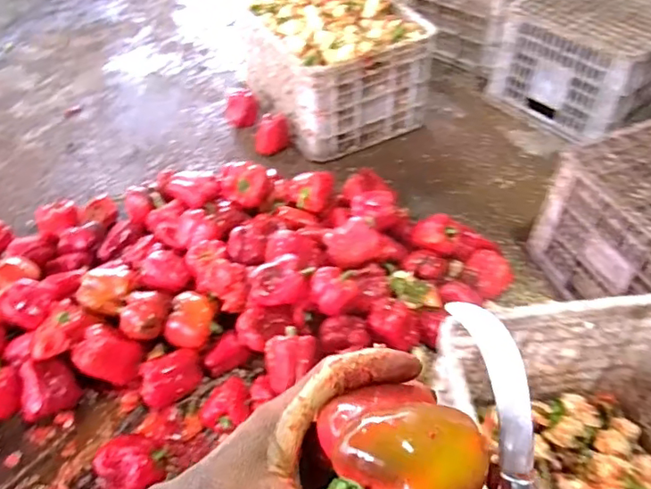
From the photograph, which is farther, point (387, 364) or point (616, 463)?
point (616, 463)

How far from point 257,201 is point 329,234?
0.19 metres

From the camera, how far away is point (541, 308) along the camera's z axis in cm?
76.8

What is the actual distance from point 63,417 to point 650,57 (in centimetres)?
137.1

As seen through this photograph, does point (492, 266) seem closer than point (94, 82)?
Yes

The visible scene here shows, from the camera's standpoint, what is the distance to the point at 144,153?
141.4 centimetres

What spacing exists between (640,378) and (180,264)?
768 millimetres

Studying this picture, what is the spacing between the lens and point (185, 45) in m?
1.73

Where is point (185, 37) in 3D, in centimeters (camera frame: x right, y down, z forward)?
(-46.2, -68.0, 175.8)

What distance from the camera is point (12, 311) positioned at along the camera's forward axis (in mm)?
921

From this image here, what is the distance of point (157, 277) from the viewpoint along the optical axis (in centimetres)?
100.0

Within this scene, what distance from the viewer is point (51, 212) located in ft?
3.71

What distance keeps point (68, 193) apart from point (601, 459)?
3.834 feet

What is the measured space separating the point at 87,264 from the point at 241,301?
358 mm

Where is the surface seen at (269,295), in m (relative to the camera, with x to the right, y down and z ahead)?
(-0.095, 0.084, 0.939)

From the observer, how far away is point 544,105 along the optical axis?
1.40m

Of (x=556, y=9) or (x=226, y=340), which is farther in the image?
(x=556, y=9)

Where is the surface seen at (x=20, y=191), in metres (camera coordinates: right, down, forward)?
(-0.719, -0.125, 1.276)

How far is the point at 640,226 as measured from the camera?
2.878ft

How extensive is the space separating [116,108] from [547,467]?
1.33m

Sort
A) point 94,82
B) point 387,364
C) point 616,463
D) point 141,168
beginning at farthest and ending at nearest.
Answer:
point 94,82 → point 141,168 → point 616,463 → point 387,364

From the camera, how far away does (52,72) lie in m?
1.64

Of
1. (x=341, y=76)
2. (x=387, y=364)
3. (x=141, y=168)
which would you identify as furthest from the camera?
(x=141, y=168)
